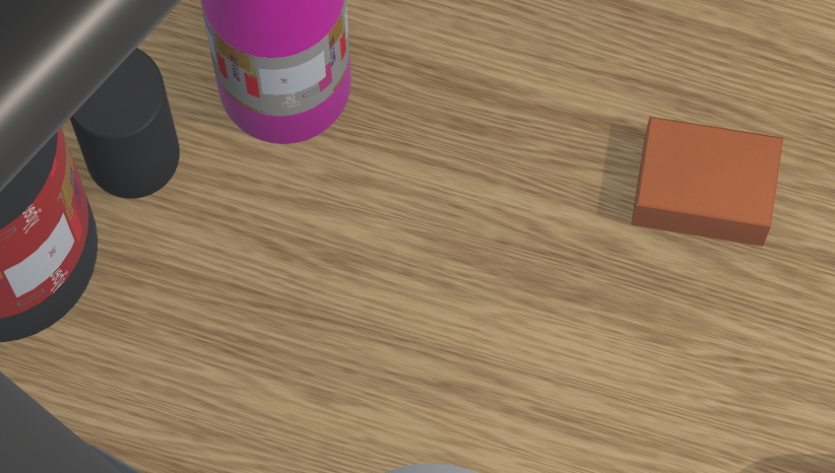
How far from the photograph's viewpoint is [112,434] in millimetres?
1316

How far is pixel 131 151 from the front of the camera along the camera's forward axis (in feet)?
4.20

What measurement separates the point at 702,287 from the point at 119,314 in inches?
10.08

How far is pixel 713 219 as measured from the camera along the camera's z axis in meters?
1.31

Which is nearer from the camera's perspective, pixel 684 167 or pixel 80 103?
pixel 80 103

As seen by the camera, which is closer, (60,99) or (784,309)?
(60,99)

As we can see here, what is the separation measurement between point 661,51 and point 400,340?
178 mm

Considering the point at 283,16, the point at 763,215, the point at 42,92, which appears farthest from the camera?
the point at 763,215

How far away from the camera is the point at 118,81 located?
1.27 meters

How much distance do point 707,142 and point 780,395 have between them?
4.51 inches

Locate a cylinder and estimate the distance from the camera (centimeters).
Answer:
(129, 130), 126.1 centimeters

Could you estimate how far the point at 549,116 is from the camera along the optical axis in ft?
4.45

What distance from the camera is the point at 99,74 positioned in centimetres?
66.1

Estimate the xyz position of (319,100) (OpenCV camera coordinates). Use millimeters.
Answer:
(-42, -59, 1310)

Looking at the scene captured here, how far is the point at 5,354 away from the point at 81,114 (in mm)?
126

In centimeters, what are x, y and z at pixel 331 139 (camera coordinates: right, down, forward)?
(-3.8, -4.3, 135.3)

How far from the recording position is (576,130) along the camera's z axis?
135.4 cm

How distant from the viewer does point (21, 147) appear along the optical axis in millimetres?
640
